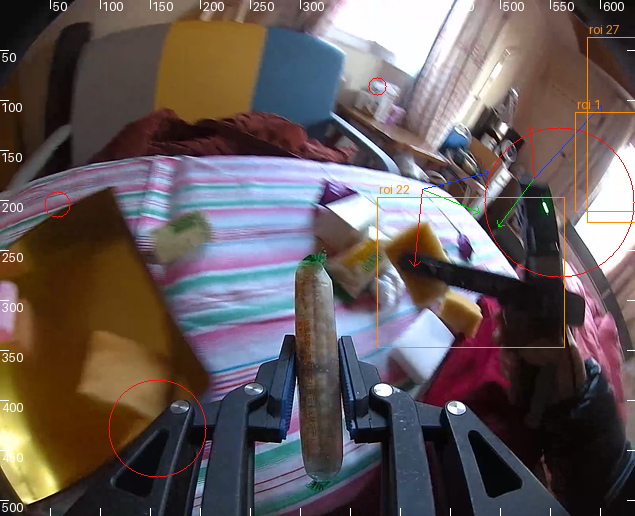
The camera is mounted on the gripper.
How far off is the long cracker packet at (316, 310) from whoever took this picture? about 115 mm
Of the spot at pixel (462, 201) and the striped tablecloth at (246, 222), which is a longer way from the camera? the spot at pixel (462, 201)
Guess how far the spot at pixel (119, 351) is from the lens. about 131 mm
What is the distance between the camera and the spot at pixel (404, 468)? about 45 mm
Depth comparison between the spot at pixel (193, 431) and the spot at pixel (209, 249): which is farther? the spot at pixel (209, 249)
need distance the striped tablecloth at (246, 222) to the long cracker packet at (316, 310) about 244 mm
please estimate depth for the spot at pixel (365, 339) about 266 mm
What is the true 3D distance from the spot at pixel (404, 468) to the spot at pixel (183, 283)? about 252 mm
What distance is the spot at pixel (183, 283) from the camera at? about 232 mm
